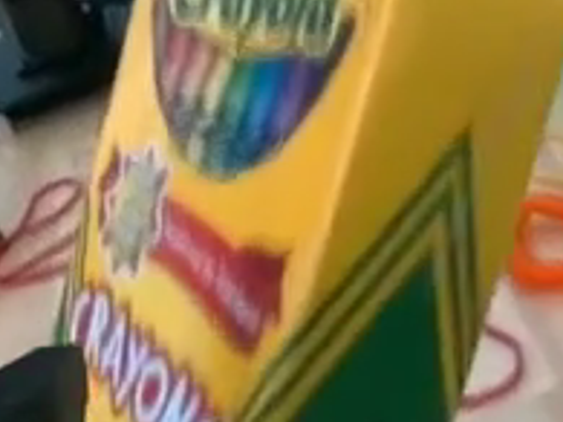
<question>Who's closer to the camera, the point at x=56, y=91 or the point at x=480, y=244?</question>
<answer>the point at x=480, y=244</answer>
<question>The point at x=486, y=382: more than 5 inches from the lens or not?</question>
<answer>yep</answer>
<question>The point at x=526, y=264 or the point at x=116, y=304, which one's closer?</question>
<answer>the point at x=116, y=304</answer>
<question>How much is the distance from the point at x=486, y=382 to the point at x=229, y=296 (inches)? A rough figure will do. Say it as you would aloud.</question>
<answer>nine inches</answer>
